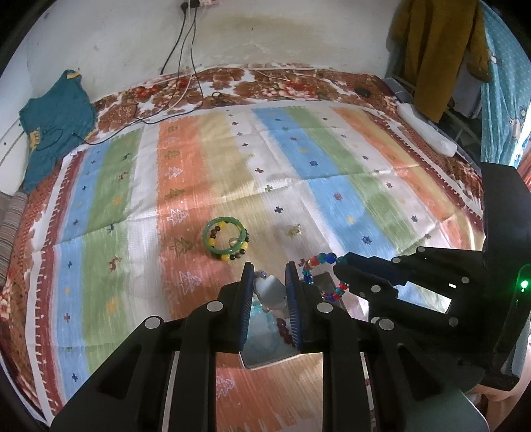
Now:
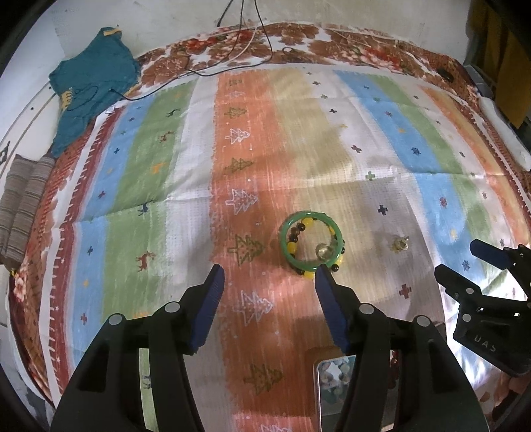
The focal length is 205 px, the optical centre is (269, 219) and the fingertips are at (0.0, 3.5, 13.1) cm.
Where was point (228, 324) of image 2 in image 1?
[172, 294]
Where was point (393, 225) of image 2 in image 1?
[288, 219]
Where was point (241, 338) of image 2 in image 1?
[182, 303]
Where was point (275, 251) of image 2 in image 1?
[201, 246]
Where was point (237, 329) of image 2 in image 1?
[178, 297]
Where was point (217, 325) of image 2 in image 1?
[165, 295]
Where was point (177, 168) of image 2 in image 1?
[132, 199]
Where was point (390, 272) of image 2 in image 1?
[289, 251]
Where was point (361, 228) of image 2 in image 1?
[262, 224]
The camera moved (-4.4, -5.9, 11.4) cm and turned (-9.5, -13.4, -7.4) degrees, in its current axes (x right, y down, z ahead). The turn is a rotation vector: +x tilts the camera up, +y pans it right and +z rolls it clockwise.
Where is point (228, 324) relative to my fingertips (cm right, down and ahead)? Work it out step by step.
Match in image 1: (172, 294)
Lens distortion: noticeable, but triangulation still works here
Without the rotation = (172, 294) rotated by (9.5, 13.4, 7.4) degrees = (223, 245)
Parallax in y = 245 - 324 = -79 px
Pixels from centre = 245 - 219 = 26 px
Depth = (focal length * move down - pixels from centre * move ahead) / parallax = (205 * (-5.9) - 26 * 11.4) / (-79) = (-1209.5 - 296.4) / (-79) = -1505.9 / (-79) = 19.1 cm
Right of the camera: about -4.2 cm
Down from the camera: about 11.0 cm
From the fingertips = (right, down, depth) - fingertips = (-4.2, 11.0, 19.1) - (0.0, 3.5, 13.1) = (-4.2, 7.5, 6.0) cm
If I closed now, would that point be between the fingertips? no
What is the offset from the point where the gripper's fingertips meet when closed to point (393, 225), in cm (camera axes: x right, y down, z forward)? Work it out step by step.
Match in image 1: (288, 219)
Lens distortion: too large to triangulate
Depth by eye: about 24.4 cm
Right of the camera: about 17.0 cm
Down from the camera: about 0.8 cm
From the fingertips = (right, down, depth) - fingertips = (17.0, 0.8, 24.4) - (0.0, 3.5, 13.1) = (17.0, -2.7, 11.3) cm
If I closed now, would that point be between the fingertips? no
